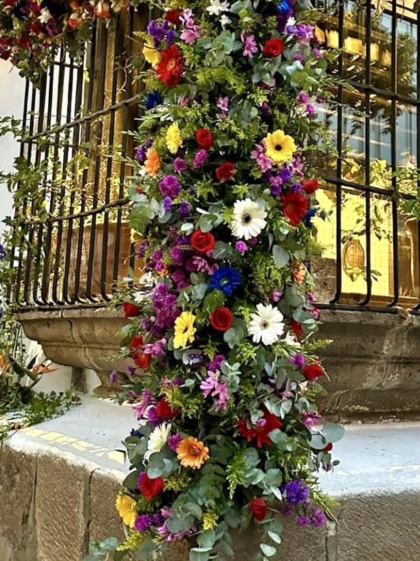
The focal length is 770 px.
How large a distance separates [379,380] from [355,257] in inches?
46.2

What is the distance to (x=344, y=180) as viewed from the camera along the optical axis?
7.83 feet

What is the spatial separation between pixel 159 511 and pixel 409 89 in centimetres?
269

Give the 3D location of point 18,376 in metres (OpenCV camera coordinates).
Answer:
(-0.81, 0.40, 3.38)

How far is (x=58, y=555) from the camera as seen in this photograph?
2.40 m

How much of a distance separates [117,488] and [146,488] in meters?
0.45

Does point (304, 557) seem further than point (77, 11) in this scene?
No

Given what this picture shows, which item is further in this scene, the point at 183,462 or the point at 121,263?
the point at 121,263

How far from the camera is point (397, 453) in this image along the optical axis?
231 cm

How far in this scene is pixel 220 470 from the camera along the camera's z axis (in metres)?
1.68

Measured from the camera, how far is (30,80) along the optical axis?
3.34m

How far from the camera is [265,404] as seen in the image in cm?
169

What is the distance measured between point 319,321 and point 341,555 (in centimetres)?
61

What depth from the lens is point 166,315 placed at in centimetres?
174

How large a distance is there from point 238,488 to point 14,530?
130cm

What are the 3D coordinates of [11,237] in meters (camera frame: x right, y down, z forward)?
(-0.87, -0.19, 3.40)

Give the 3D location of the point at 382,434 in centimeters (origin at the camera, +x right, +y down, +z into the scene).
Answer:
(56, 49, 251)

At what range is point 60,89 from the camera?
10.3 feet

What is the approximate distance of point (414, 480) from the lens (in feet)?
6.86

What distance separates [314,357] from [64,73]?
2.35m

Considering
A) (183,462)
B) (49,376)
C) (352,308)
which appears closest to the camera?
(183,462)

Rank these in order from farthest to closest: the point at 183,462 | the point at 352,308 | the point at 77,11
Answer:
the point at 77,11, the point at 352,308, the point at 183,462

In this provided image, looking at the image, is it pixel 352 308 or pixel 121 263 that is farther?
pixel 121 263
